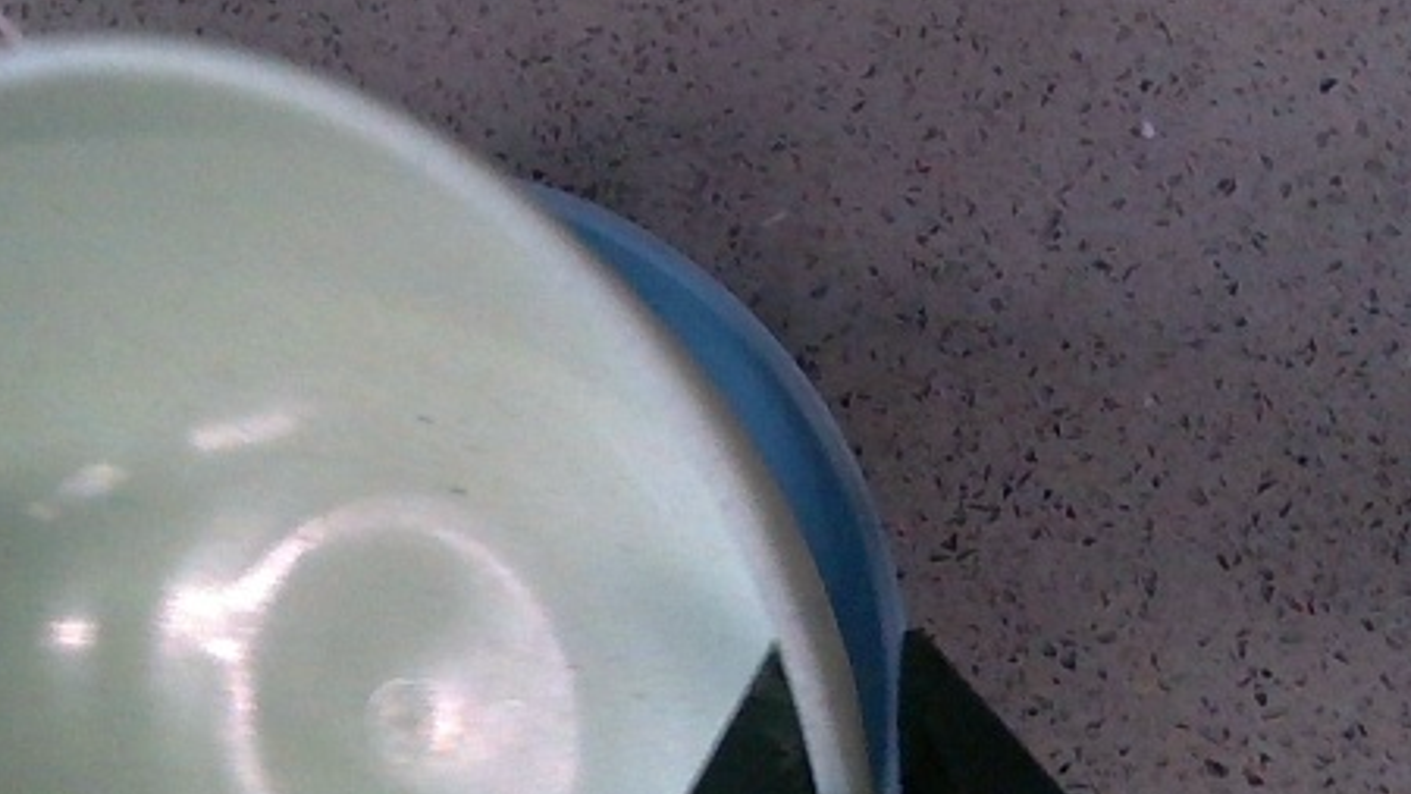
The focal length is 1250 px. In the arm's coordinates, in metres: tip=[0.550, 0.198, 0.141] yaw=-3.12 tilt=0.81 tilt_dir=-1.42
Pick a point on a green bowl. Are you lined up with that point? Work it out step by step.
Green bowl: at (186, 648)
Spot straight below the gripper: (814, 659)
Gap right in the image ≈ -0.079 m
Gap up in the image ≈ 0.003 m
Image right, in the arm's axes = (cos(yaw), sin(yaw)) = (cos(-3.12), sin(-3.12)) = (-1.000, -0.022)
Image up, in the arm's axes = (-sin(yaw), cos(yaw)) = (0.022, -1.000)
Move = gap right × image right + gap up × image up = -0.079 × (-1.000, -0.022) + 0.003 × (0.022, -1.000) = (0.079, -0.001) m
Goal = tip + move = (0.550, 0.198) + (0.079, -0.001) = (0.629, 0.197) m
Distance to move = √(0.079² + (-0.001)²) = 0.079 m
Lined up (within 0.02 m)? 0.079 ≥ 0.02, so no
